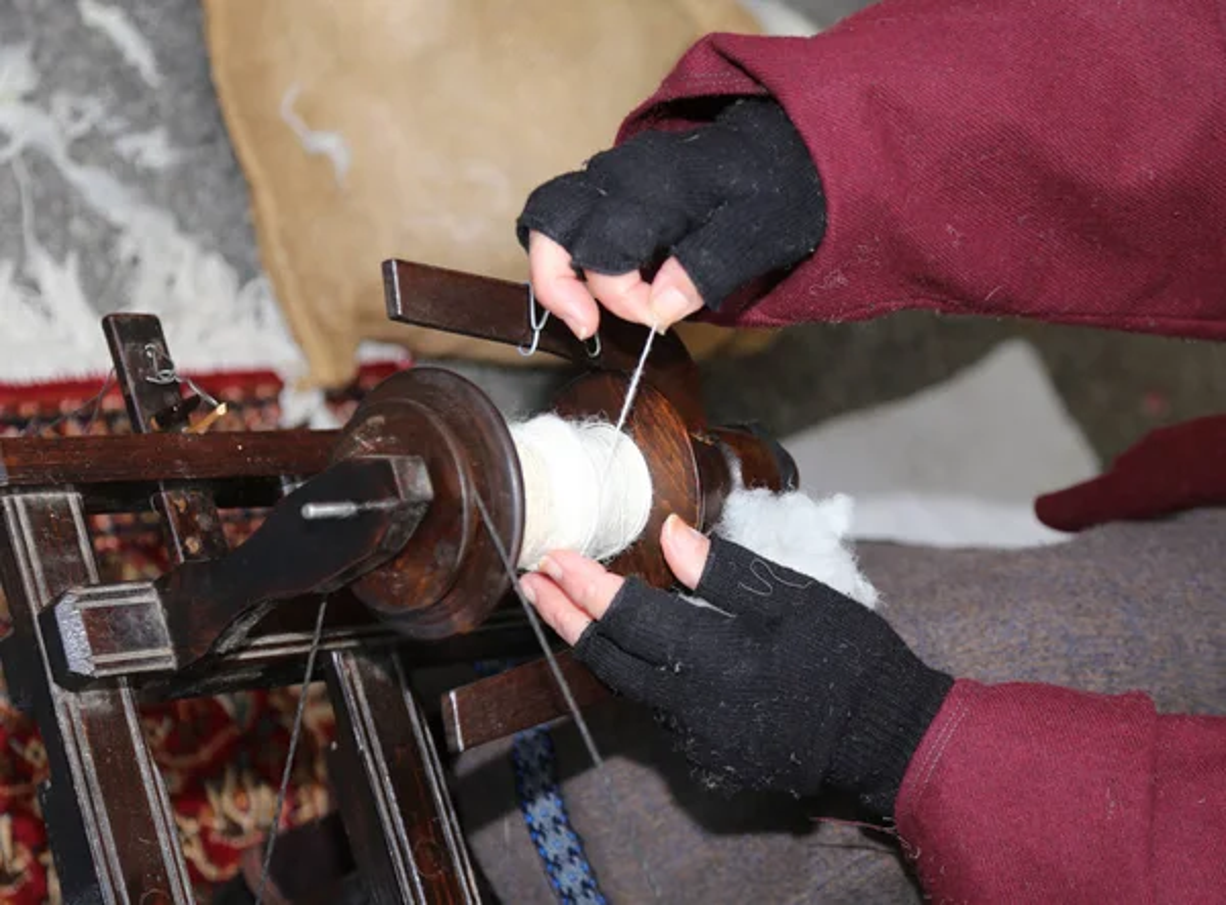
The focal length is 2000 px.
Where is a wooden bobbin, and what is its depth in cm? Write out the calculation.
Location: (493, 466)
Edge pixels: (334, 458), (767, 438)
Apparent size = √((767 - 334)² + (458 - 438)²) = 433 px
Physical size ≈ 17.6 cm
Distance from the camera = focal length · physical size / apparent size = 2000 · 17.6 / 433 = 81.3 cm
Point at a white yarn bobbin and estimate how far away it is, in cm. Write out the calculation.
Location: (579, 489)
Edge pixels: (548, 415), (607, 558)
Apparent size = √((607 - 548)² + (558 - 415)²) = 155 px
Physical size ≈ 6.7 cm
Distance from the camera = focal length · physical size / apparent size = 2000 · 6.7 / 155 = 86.5 cm
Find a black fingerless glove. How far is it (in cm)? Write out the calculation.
Location: (771, 681)
Edge pixels: (603, 620), (922, 734)
Apparent size = √((922 - 603)² + (734 - 620)²) = 339 px
Physical size ≈ 14.5 cm
Distance from the camera = focal length · physical size / apparent size = 2000 · 14.5 / 339 = 85.5 cm
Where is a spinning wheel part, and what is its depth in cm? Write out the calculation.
Location: (452, 519)
Edge pixels: (434, 368), (450, 634)
Apparent size = √((450 - 434)² + (634 - 368)²) = 266 px
Physical size ≈ 10.6 cm
Distance from the camera = focal length · physical size / apparent size = 2000 · 10.6 / 266 = 79.7 cm
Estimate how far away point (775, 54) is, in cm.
88.2
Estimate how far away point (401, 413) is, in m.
0.80
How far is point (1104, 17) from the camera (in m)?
0.91
